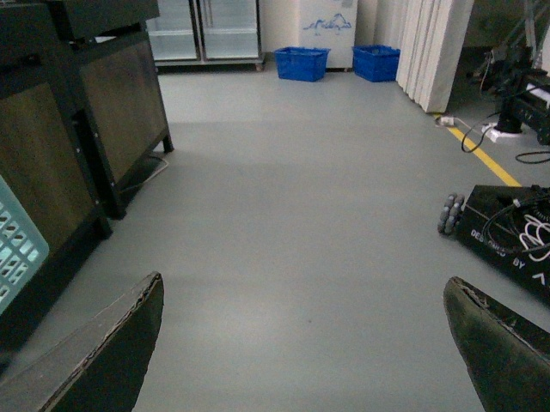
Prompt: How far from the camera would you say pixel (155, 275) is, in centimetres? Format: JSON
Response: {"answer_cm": 9.5}

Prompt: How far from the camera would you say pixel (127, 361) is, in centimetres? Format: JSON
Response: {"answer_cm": 7.9}

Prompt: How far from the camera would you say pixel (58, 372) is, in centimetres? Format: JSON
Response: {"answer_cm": 6.2}

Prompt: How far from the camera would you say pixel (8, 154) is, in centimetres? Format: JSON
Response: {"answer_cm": 74.3}

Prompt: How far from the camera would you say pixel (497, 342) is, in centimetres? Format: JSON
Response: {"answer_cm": 7.8}

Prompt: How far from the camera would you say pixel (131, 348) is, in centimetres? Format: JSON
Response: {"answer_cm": 8.0}

